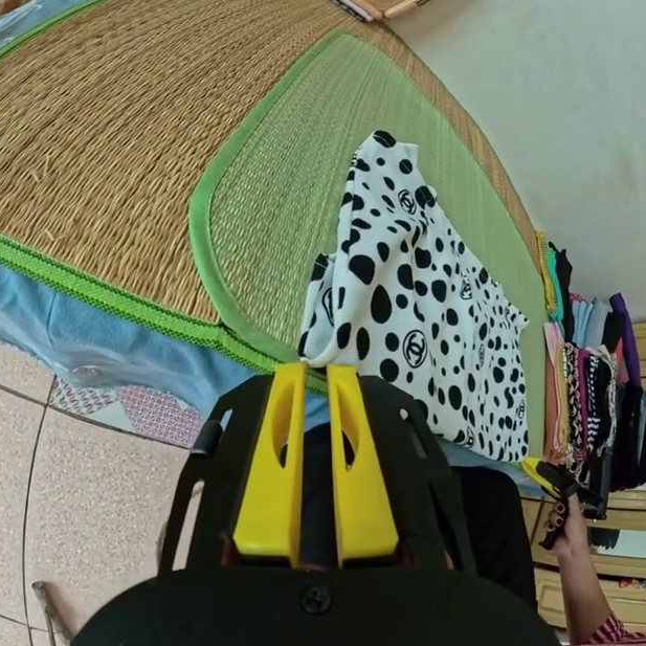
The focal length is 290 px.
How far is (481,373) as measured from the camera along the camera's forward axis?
52.9 cm

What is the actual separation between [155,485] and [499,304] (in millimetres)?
1089

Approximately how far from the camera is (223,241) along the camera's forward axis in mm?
247

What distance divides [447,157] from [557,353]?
88.1 centimetres

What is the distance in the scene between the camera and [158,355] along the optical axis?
226 millimetres

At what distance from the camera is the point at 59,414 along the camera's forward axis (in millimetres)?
584

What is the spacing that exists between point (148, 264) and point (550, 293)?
1.616m

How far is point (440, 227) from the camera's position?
0.516 meters

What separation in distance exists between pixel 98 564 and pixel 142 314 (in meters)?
0.963

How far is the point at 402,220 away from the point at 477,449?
15.24 inches

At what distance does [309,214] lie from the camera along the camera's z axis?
329mm

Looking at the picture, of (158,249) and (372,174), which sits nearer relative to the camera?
(158,249)

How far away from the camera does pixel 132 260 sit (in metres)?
0.199

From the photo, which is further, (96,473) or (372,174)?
(96,473)

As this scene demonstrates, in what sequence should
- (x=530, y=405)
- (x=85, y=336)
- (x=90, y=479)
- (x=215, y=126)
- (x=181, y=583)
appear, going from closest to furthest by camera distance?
(x=181, y=583), (x=85, y=336), (x=215, y=126), (x=90, y=479), (x=530, y=405)

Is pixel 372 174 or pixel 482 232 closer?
pixel 372 174

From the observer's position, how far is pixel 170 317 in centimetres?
20.5

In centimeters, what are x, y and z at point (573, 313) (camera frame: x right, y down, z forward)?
(143.1, -12.1, 133.2)

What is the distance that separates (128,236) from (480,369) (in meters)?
0.588

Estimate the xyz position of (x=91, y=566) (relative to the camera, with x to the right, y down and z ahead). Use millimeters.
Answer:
(-723, 702, 501)

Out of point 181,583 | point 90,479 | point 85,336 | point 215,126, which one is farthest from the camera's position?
point 90,479

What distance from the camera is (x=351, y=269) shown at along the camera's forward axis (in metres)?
0.284

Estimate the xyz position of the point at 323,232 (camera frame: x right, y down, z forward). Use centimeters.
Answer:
(0.0, -10.5, 33.5)
